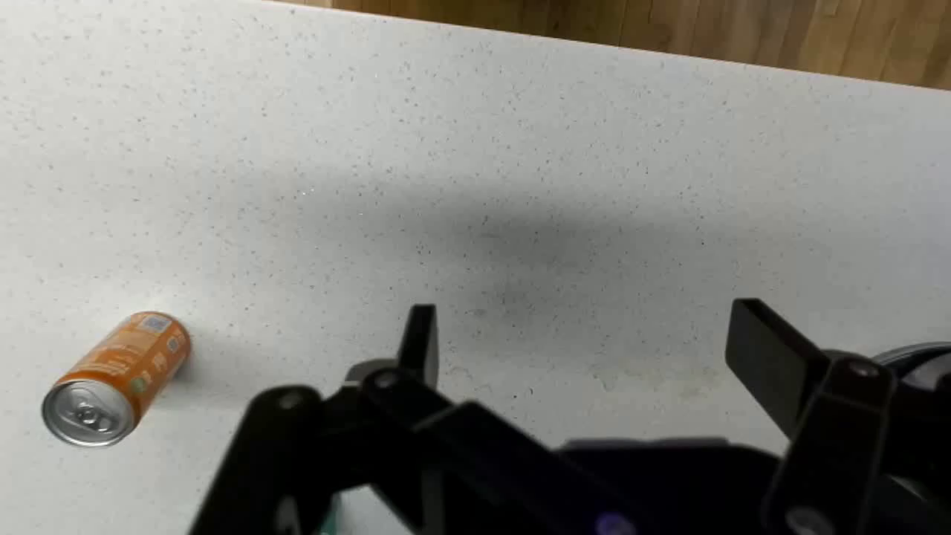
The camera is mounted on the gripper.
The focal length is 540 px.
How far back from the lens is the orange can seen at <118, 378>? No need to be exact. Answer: 36 centimetres.
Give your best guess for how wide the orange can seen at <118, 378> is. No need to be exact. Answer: 6 centimetres.
